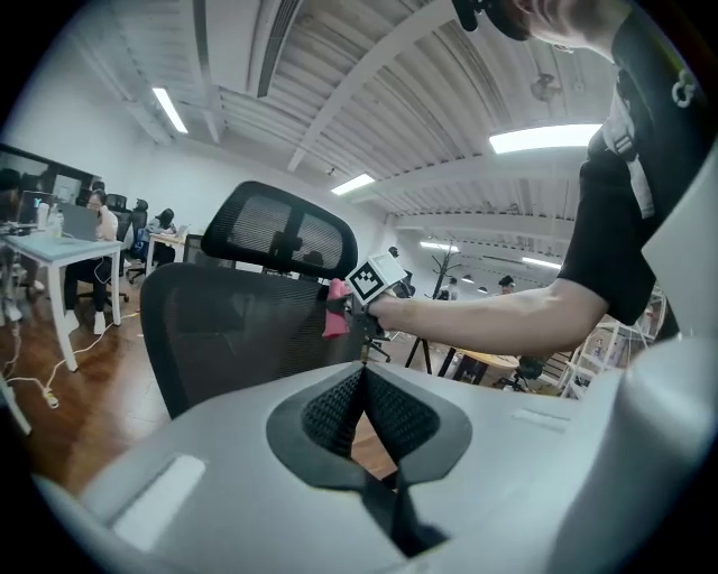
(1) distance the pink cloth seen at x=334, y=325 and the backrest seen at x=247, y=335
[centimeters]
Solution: 19.1
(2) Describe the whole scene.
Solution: A wide-angle camera looks out over a gripper in a bright office with a white beamed ceiling and a brown floor. A person in a black short-sleeved top reaches in from the right toward a black mesh office chair, with a pink item and a patterned marker near their hand. In the background, people sit at desks on the left, and more furniture stands on the right.
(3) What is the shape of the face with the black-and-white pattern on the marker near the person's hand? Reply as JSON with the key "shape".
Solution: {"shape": "square"}
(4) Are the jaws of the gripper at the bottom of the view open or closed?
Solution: The gripper's jaws are open, with a gap between them.
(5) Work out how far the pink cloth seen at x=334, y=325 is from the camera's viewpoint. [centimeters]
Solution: 39.3
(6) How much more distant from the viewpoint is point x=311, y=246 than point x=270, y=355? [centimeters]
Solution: 6.8
